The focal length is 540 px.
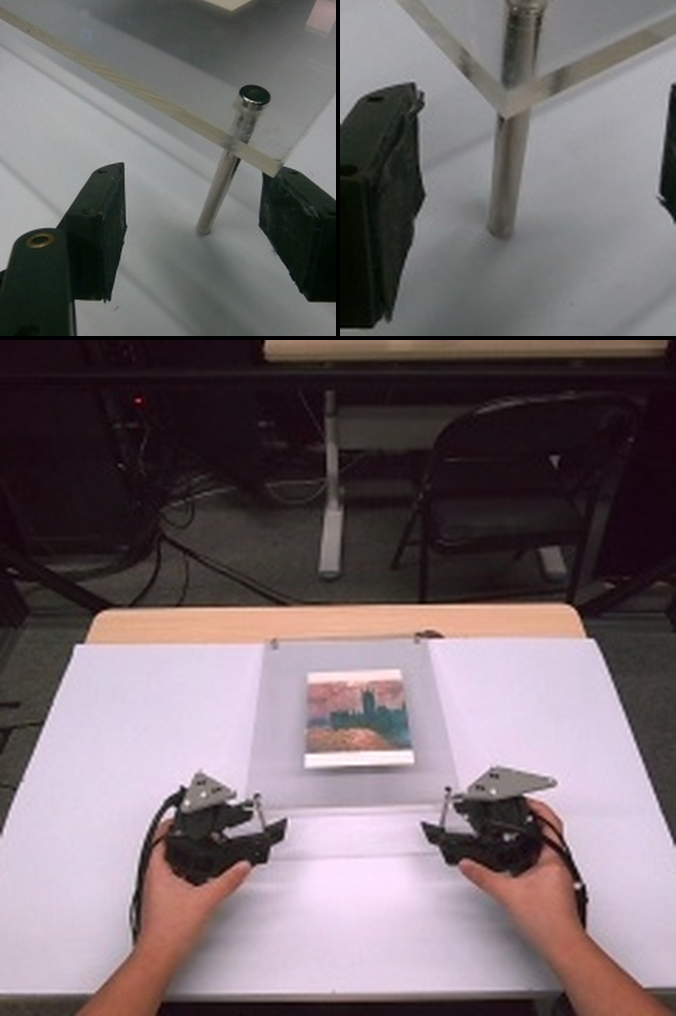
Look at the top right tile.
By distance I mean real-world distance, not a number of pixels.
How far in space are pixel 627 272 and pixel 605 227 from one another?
1.2 centimetres

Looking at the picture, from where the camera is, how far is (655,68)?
0.16 meters

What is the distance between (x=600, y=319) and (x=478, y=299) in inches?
1.09

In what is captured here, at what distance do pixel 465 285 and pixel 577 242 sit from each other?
2.9cm

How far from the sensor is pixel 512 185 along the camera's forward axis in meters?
0.11

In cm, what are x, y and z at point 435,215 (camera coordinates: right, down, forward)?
(-1.7, 1.1, 12.6)

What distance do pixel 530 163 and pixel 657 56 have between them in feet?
0.19

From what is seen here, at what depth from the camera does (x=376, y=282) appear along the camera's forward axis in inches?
2.95

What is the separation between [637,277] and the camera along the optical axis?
0.422 feet

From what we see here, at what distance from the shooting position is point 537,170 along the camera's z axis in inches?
5.37

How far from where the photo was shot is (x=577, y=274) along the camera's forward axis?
0.414 ft

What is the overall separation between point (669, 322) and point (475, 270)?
0.05m

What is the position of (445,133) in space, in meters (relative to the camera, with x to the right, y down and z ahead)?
(-0.016, -0.009, 0.136)

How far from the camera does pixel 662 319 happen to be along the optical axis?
0.12m

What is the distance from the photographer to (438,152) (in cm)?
13.3

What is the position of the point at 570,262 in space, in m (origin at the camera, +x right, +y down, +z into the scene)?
(0.014, 0.022, 0.127)

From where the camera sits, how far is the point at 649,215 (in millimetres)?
137
